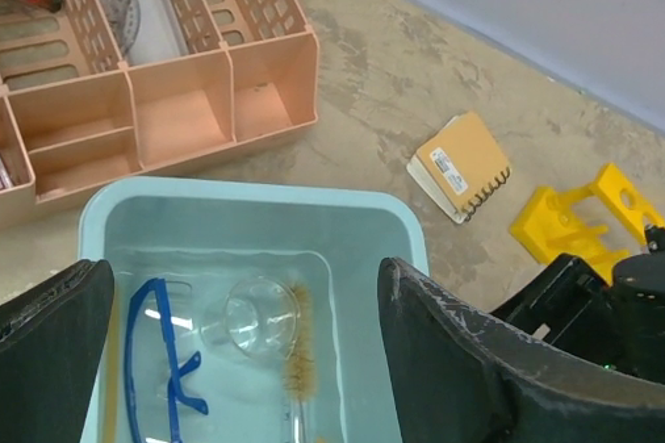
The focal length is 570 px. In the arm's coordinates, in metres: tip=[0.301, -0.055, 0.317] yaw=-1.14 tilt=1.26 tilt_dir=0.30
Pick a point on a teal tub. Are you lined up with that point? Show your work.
Teal tub: at (208, 233)
Spot straight below the gripper: (106, 362)
Offset right in the picture ≈ 0.049 m
Offset up in the picture ≈ 0.080 m
Picture right, in the arm's axes = (cos(yaw), sin(yaw)) = (cos(-1.14), sin(-1.14)) = (0.418, -0.909)
Picture up, in the arm's axes = (-sin(yaw), cos(yaw)) = (0.909, 0.418)
Move = offset right · picture right + offset up · picture up = 0.049 · (0.418, -0.909) + 0.080 · (0.909, 0.418) = (0.093, -0.011) m
New position = tip + move = (0.301, -0.055) + (0.093, -0.011) = (0.394, -0.066) m
Length of the move = √(0.093² + (-0.011)²) = 0.094 m
Lined up (within 0.02 m)? 0.094 ≥ 0.02, so no
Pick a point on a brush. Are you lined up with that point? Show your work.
Brush: at (300, 381)
Spot straight below the gripper: (106, 362)
Offset right in the picture ≈ 0.136 m
Offset up in the picture ≈ -0.012 m
Picture right, in the arm's axes = (cos(yaw), sin(yaw)) = (cos(-1.14), sin(-1.14)) = (0.418, -0.909)
Picture up, in the arm's axes = (-sin(yaw), cos(yaw)) = (0.909, 0.418)
Move = offset right · picture right + offset up · picture up = 0.136 · (0.418, -0.909) + (-0.012) · (0.909, 0.418) = (0.046, -0.129) m
New position = tip + move = (0.301, -0.055) + (0.046, -0.129) = (0.347, -0.184) m
Length of the move = √(0.046² + (-0.129)²) = 0.137 m
Lined up (within 0.02 m)? 0.137 ≥ 0.02, so no
